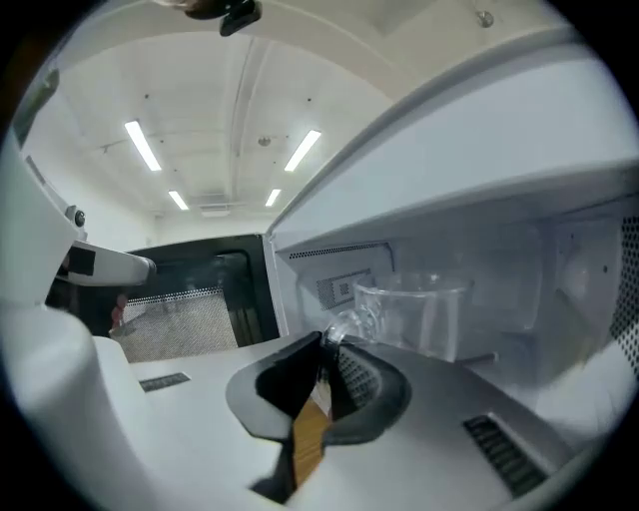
- I need to know which is nearer the camera, pixel (294, 117) or pixel (246, 155).
- pixel (294, 117)
- Measure pixel (229, 143) to pixel (231, 178), straight line. Measure in feet.
- 4.8 feet
- Depth to pixel (263, 123), please. Measure in feet.
- 8.4 feet
- what is distance of pixel (227, 170) to the camera
Measure in feet.
- 11.5 feet
- which one closer to camera, pixel (229, 143) or pixel (231, 178)?
- pixel (229, 143)
- For this image, is pixel (260, 155) less than 20 feet away from the camera? Reply YES or NO.
- YES
